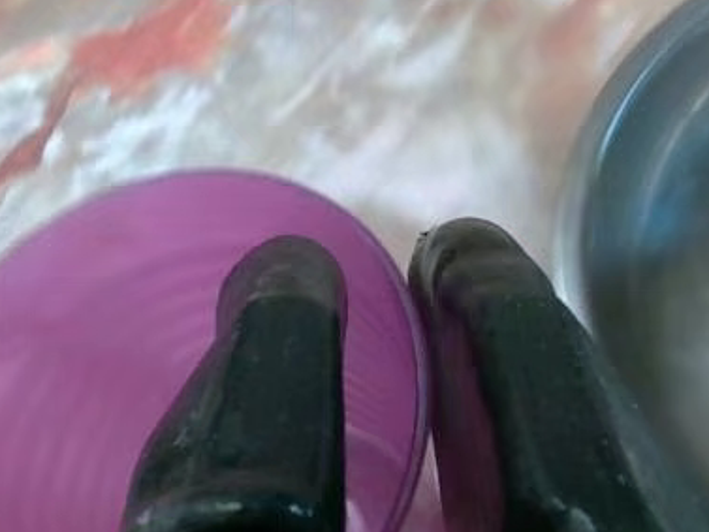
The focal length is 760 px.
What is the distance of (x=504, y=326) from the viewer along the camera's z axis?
73mm

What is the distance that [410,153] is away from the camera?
22.8 cm

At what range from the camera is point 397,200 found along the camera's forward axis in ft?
0.72

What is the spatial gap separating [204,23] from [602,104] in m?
0.16

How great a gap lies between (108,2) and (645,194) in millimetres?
235

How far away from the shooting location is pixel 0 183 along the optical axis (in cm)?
26.5

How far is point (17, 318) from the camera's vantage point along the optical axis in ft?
0.50

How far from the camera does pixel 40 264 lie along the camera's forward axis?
153 millimetres

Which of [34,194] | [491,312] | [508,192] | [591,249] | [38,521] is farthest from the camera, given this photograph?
[34,194]

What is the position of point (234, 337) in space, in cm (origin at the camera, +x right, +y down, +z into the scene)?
(-1.2, 0.7, 7.3)

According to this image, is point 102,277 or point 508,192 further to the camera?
point 508,192

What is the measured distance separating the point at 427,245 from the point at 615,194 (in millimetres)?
82

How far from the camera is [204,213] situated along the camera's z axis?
0.15m

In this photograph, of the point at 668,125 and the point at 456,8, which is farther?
the point at 456,8

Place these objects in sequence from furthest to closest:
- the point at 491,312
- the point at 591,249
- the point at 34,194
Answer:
1. the point at 34,194
2. the point at 591,249
3. the point at 491,312

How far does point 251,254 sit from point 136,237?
5.6cm

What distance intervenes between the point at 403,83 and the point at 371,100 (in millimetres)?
12

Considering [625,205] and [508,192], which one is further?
[508,192]

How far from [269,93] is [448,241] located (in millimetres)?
173

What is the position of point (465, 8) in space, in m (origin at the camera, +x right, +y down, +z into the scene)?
(0.037, -0.085, 0.260)

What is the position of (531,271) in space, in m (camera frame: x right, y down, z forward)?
(0.020, 0.001, 0.086)

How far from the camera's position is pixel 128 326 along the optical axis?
0.15m

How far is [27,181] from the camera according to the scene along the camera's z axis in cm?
26.2
